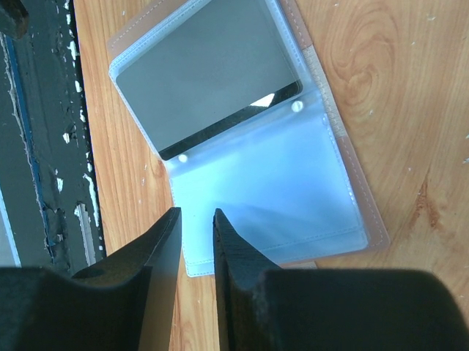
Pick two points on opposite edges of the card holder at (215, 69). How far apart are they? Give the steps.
True size ≈ 9.6 cm
Edge pixels: (164, 165), (332, 99)
Size in the image = √((332 - 164)² + (165 - 99)²) = 180 px
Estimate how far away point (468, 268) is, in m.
0.14
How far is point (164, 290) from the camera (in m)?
0.10
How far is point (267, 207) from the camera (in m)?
0.17
